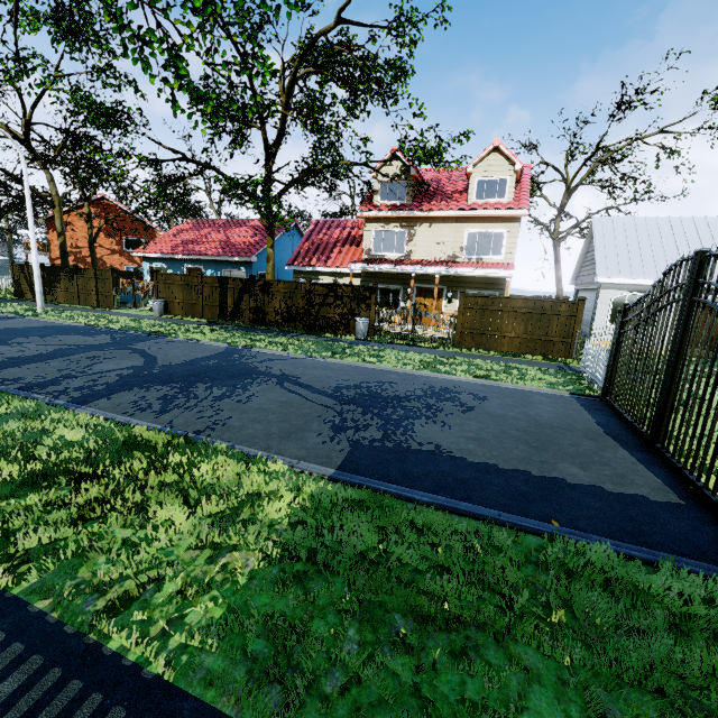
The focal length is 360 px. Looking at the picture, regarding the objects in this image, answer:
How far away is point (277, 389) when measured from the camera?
28.5 ft

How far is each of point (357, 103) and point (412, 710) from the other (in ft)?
72.8

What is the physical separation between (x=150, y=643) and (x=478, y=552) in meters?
2.90

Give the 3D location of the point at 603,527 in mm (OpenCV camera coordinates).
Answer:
(2881, 1993, 4238)

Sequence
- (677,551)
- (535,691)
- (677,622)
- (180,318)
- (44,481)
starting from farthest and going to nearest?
1. (180,318)
2. (44,481)
3. (677,551)
4. (677,622)
5. (535,691)

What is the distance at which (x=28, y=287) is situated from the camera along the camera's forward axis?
25.3 m

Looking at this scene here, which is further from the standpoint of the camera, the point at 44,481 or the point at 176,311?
the point at 176,311

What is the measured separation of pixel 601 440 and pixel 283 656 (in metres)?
6.75

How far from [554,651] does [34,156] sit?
103 feet

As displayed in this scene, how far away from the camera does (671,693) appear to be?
7.63 feet

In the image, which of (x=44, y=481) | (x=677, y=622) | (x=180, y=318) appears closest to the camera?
(x=677, y=622)

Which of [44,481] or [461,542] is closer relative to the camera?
[461,542]

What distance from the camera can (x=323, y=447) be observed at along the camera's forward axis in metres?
5.85

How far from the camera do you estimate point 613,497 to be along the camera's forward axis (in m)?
4.87

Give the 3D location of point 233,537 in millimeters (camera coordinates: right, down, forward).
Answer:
(-1207, 1726, 3463)

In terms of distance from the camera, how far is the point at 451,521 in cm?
406

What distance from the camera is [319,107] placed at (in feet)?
51.3

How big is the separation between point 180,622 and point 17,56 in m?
23.3

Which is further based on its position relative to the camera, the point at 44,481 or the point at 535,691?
the point at 44,481

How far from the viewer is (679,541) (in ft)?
13.4

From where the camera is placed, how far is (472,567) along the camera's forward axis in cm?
344

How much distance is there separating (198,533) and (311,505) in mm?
1211

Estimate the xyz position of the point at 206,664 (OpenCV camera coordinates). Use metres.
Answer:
(-1.00, 2.01, 2.36)
